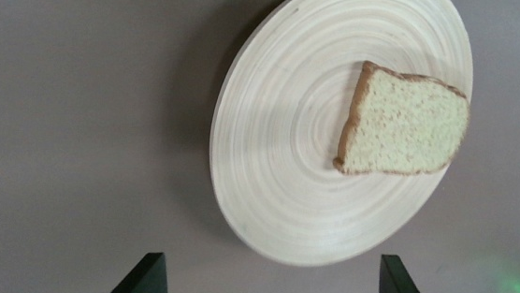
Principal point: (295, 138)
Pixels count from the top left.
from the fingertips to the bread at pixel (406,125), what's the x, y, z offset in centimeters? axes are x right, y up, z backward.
12.9, 7.6, -22.4
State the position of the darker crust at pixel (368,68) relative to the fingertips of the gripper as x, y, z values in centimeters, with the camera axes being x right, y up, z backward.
8.1, 13.0, -18.6
